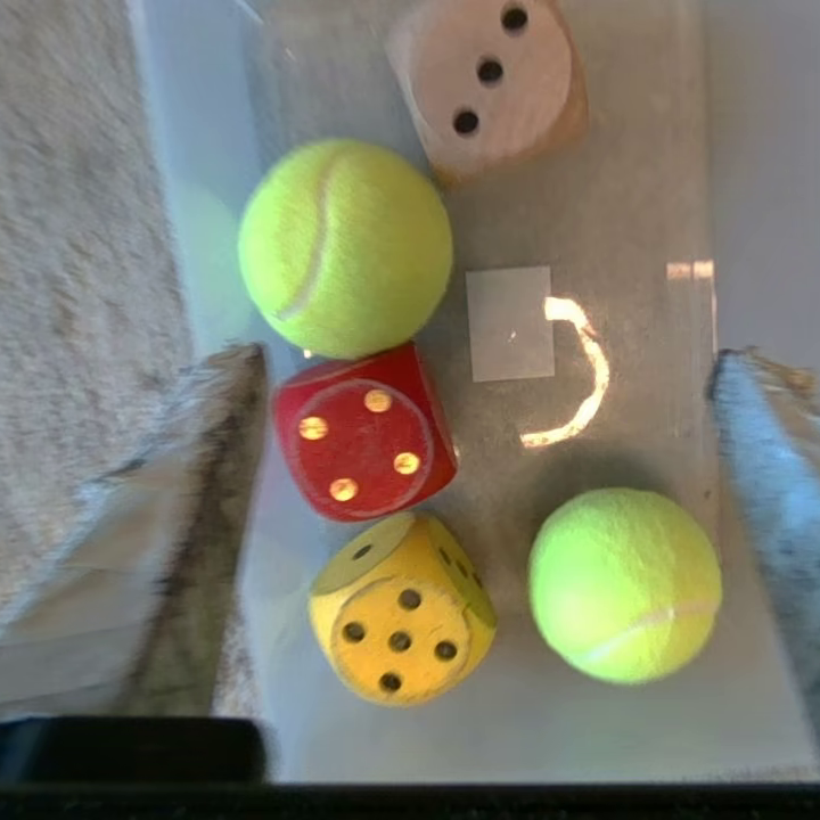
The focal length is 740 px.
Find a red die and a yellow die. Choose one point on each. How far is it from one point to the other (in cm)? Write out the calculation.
Red die: at (359, 413), depth ~ 23.0 cm
Yellow die: at (404, 618), depth ~ 24.8 cm
Gap across the image ~ 7.0 cm
Depth gap = 24.8 - 23.0 = 1.8 cm
Distance = sqrt(gap across the image**2 + depth gap**2) = sqrt(7.0**2 + 1.8**2) = 7.2 cm
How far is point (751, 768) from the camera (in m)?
0.317
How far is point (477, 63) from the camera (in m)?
0.215
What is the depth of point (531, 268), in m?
0.276
